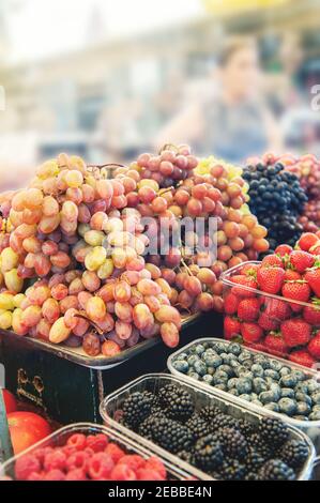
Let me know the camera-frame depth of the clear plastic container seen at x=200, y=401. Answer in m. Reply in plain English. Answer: In camera coordinates, the clear plastic container seen at x=200, y=401 has a depth of 0.637 metres.
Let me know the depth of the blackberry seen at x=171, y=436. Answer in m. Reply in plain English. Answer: In camera coordinates, the blackberry seen at x=171, y=436 has a depth of 0.579 metres.
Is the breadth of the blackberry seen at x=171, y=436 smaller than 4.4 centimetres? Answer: Yes.
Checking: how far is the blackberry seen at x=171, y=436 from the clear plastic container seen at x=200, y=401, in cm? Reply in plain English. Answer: The 3D distance between the blackberry seen at x=171, y=436 and the clear plastic container seen at x=200, y=401 comes to 6.4 centimetres.
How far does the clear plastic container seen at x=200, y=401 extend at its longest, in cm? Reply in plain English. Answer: Measured along its longest side, the clear plastic container seen at x=200, y=401 is about 17.4 centimetres.
